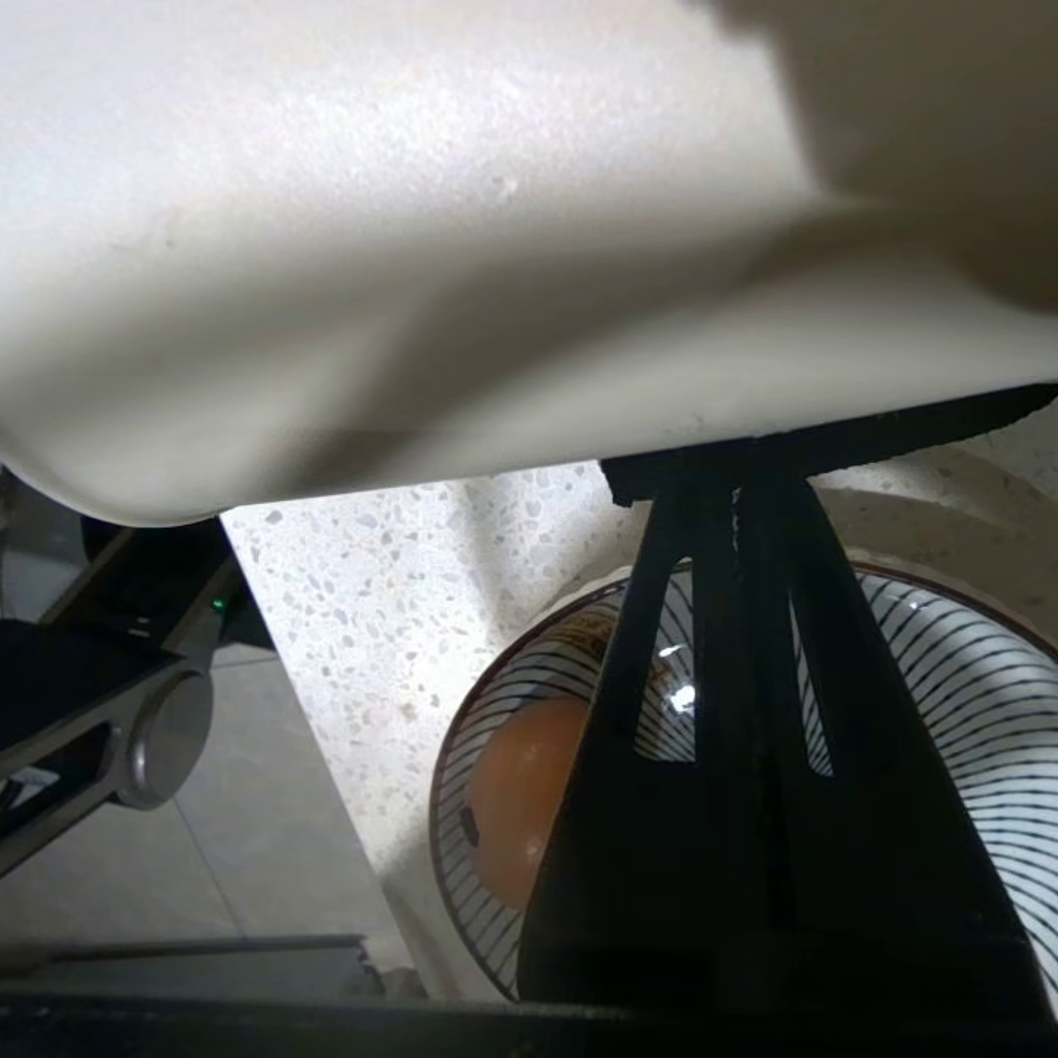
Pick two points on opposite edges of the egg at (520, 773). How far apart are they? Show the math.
Actual size ≈ 4.9 cm
Opposite edges: (485, 886), (544, 699)
Size in the image = √((544 - 485)² + (886 - 699)²) = 196 px
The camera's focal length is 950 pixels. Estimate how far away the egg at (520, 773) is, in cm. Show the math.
Depth = focal length × actual size / size in the image = 950 × 4.9 / 196 = 23.8 cm
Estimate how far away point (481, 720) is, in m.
0.235
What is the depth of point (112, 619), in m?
0.789
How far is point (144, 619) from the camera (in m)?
0.793
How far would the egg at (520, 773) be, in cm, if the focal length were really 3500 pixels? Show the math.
Depth = focal length × actual size / size in the image = 3500 × 4.9 / 196 = 87.5 cm
